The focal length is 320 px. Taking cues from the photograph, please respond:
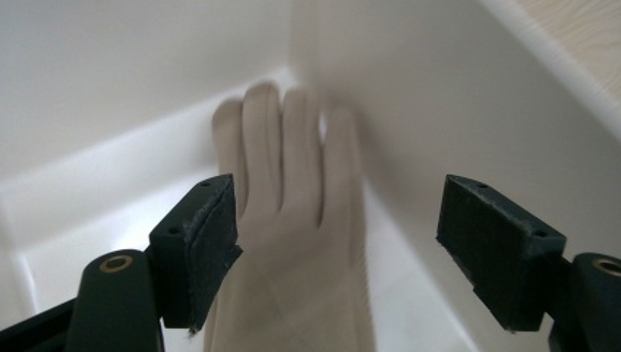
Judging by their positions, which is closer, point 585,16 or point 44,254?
point 44,254

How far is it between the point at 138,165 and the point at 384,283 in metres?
0.190

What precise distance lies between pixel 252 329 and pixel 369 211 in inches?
4.36

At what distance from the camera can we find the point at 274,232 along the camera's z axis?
0.709 ft

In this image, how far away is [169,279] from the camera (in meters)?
0.071

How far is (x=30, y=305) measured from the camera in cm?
18.5

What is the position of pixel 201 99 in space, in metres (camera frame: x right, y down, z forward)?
(-0.085, -0.060, 0.249)

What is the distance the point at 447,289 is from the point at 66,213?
25.7 cm

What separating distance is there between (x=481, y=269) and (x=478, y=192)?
0.021m

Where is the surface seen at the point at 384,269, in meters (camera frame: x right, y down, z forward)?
(0.052, 0.064, 0.217)

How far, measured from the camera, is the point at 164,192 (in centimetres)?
21.9

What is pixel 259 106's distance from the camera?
24.2cm

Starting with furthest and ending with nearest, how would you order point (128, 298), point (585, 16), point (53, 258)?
point (585, 16)
point (53, 258)
point (128, 298)

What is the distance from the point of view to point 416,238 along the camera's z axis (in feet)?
0.729

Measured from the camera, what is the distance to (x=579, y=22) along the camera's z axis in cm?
32.1

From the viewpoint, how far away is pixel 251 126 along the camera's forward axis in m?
0.236

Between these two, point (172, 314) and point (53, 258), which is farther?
point (53, 258)
